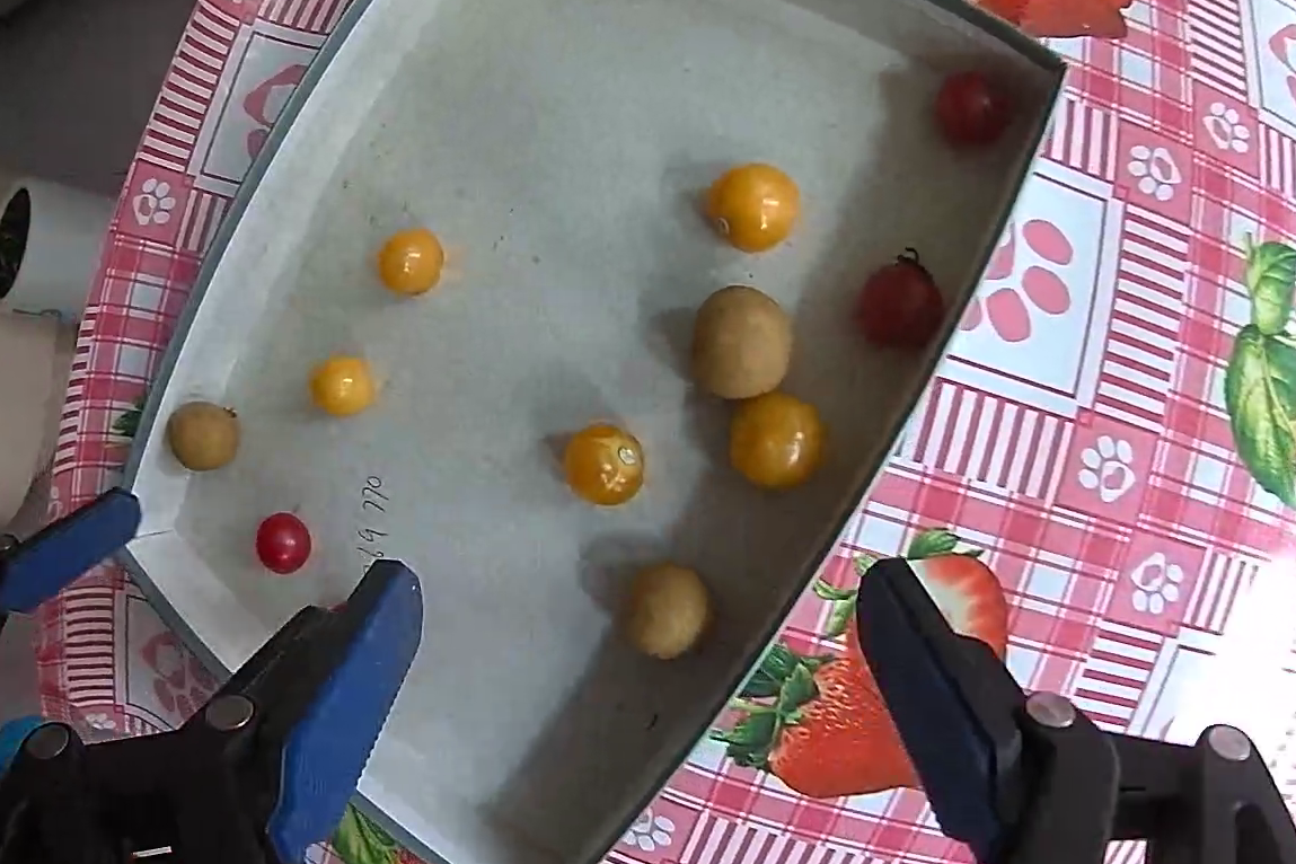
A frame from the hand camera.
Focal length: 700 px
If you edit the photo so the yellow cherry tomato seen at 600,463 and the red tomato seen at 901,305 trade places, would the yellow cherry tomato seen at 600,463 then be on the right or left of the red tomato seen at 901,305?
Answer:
Right.
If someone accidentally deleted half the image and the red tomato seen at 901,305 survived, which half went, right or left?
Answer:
Left.
